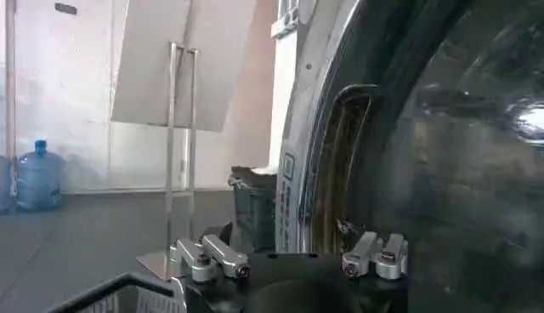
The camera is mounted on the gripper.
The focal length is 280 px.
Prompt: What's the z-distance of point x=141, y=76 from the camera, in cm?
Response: around 127.1 cm

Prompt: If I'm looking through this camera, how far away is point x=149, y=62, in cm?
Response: around 127.5 cm

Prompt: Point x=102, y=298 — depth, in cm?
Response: around 67.7 cm

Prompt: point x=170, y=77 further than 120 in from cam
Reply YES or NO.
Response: NO

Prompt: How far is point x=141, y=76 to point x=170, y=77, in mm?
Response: around 135 mm

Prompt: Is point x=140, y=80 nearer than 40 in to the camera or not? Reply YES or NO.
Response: NO

